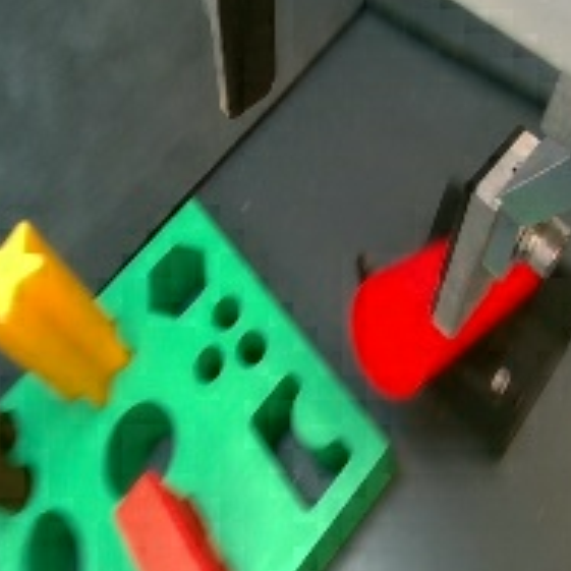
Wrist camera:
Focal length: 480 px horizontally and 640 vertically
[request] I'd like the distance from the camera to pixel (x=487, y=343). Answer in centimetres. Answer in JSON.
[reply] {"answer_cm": 34.0}
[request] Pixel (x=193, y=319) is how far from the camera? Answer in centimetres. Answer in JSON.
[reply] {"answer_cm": 36.2}
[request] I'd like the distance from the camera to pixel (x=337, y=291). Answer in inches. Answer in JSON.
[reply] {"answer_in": 15.7}
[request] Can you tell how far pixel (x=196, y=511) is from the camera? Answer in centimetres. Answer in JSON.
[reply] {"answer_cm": 30.3}
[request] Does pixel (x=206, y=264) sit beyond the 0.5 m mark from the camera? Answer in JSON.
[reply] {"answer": false}
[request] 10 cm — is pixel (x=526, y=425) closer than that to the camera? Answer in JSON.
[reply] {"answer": false}
